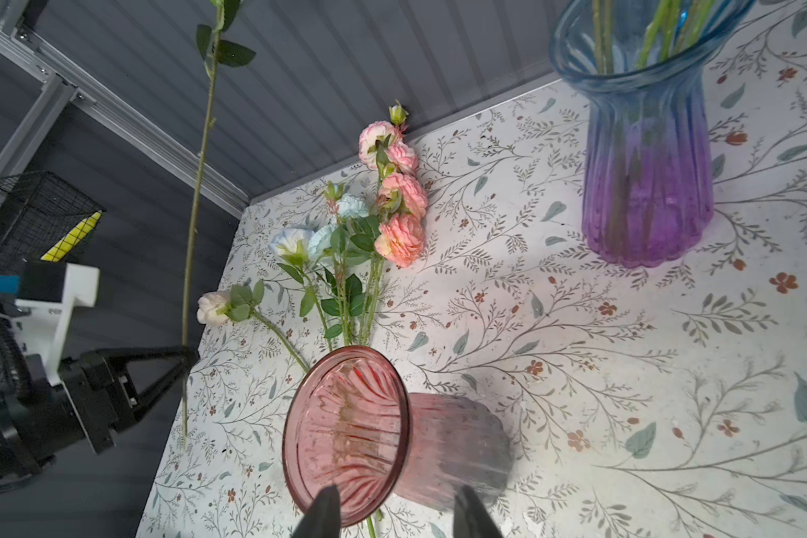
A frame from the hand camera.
[request] Which gripper-frame move puts the fingers right at the purple-blue vase at (646, 197) (metres)?
[reply] Right 0.204 m, up 0.034 m, forward 0.223 m
[request] Give the distance from the end effector fingertips to the pink vase at (371, 438). Use metres.
[reply] Around 0.174 m
